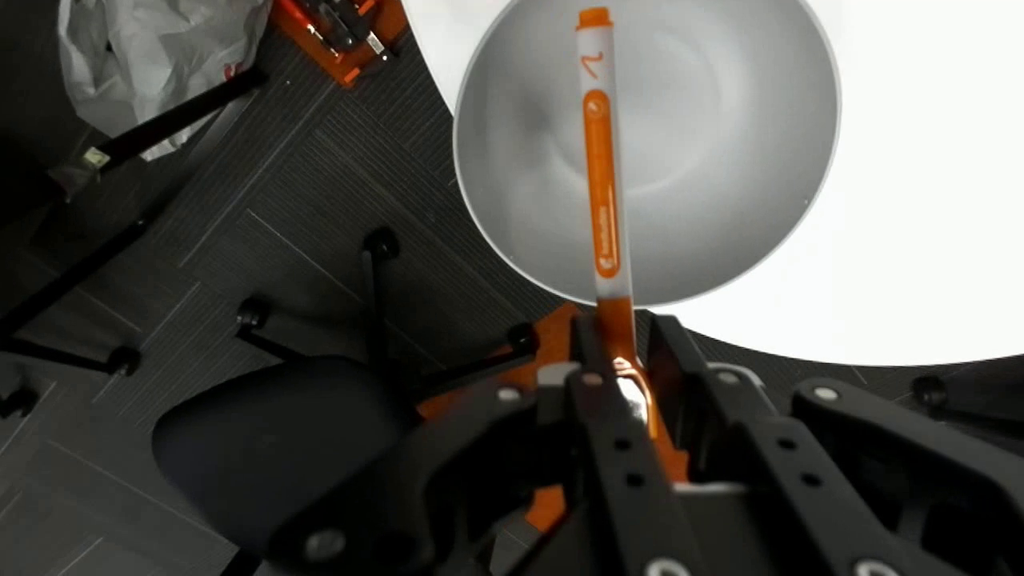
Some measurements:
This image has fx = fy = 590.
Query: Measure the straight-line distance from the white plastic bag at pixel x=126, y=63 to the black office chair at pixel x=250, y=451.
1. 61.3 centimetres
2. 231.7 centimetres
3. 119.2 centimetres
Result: 1.
